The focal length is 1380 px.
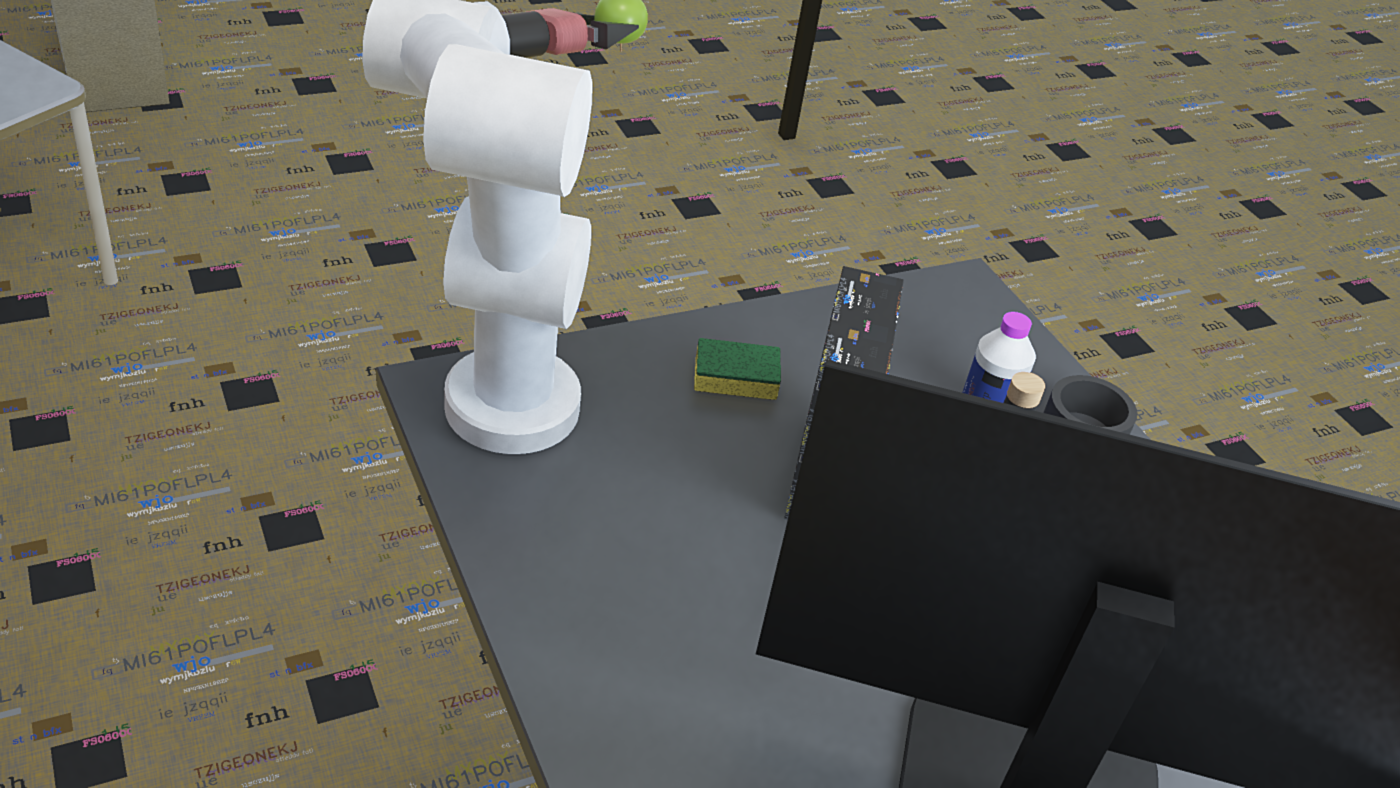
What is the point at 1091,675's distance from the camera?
3.360 ft

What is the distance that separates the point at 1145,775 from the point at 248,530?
69.00 inches

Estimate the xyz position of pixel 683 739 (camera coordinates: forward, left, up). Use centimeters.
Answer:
(118.6, 1.4, -29.6)

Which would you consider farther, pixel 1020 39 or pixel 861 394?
pixel 1020 39

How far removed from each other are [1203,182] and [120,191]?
9.227 feet

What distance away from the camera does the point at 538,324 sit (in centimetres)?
134.9

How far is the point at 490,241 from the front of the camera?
4.128 feet

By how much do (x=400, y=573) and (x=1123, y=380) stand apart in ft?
5.478

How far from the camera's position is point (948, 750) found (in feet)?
3.933

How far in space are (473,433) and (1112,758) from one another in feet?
2.238

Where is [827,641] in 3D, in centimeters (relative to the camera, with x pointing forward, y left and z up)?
(111.0, -10.2, -19.9)

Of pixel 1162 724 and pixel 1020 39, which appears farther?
pixel 1020 39

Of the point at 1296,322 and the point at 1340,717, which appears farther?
the point at 1296,322

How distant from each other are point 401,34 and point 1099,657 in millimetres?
919

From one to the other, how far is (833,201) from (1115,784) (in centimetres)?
248.1

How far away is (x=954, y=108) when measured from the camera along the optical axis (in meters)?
3.980

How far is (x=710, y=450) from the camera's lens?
1459mm

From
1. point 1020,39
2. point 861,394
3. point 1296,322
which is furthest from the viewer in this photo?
point 1020,39

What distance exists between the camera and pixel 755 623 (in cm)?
129.1

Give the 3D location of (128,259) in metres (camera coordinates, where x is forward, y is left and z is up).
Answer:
(3.010, 1.244, 0.293)

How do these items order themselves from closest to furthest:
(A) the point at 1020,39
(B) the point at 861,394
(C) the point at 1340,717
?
(B) the point at 861,394 < (C) the point at 1340,717 < (A) the point at 1020,39

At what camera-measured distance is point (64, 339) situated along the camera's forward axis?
2.795 meters

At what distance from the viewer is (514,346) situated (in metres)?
1.357
